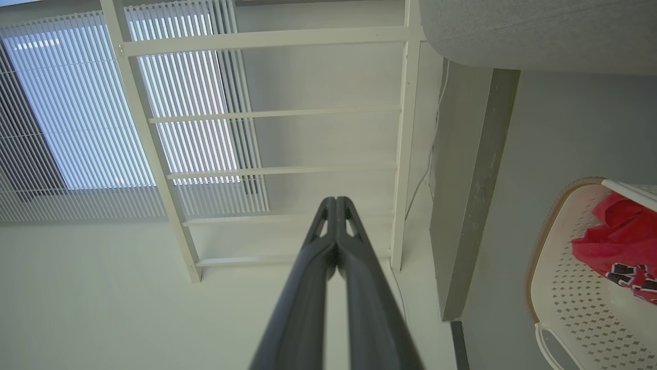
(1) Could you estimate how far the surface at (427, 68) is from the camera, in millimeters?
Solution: Approx. 930 millimeters.
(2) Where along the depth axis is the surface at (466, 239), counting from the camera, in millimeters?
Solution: Approx. 824 millimeters.
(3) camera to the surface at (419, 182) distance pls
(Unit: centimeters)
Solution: Approx. 112.1 centimeters.
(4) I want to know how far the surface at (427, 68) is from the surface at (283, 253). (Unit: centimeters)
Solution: Approx. 94.3 centimeters.
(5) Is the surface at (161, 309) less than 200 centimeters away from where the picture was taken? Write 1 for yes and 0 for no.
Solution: 1
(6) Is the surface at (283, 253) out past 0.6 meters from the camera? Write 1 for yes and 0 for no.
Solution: 1
